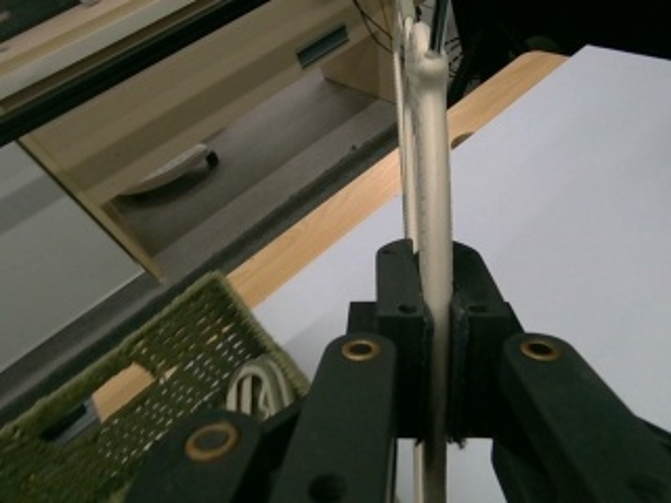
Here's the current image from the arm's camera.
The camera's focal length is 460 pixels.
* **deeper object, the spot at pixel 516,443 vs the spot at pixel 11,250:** The spot at pixel 11,250
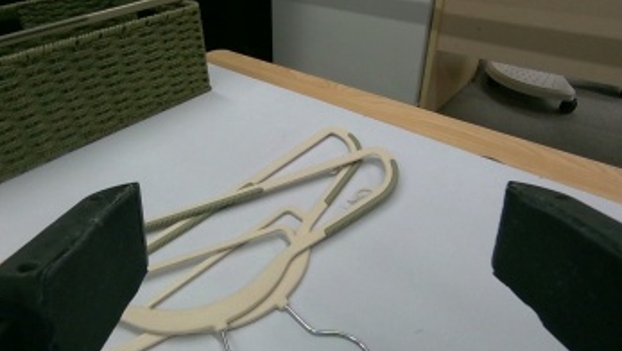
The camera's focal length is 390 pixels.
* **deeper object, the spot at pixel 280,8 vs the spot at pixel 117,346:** The spot at pixel 280,8
